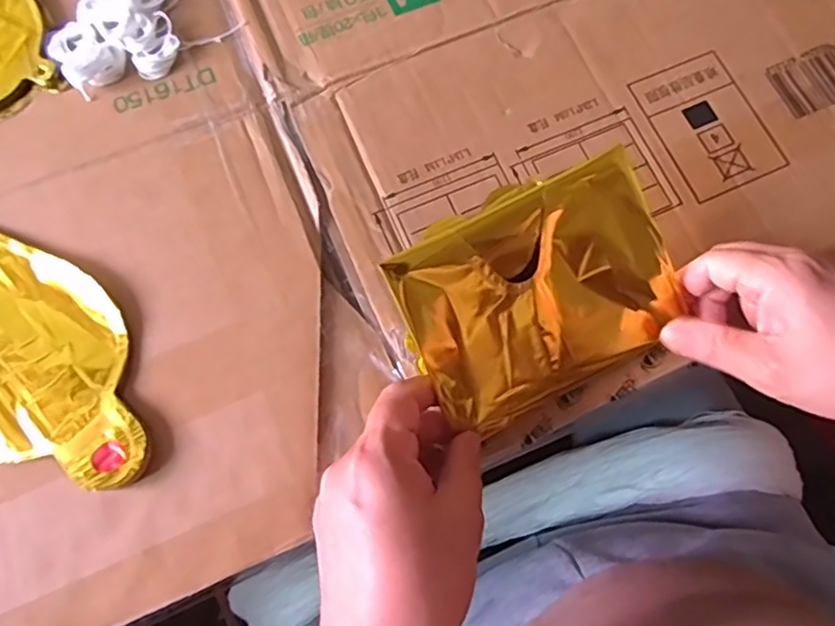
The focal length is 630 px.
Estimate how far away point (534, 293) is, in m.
0.315
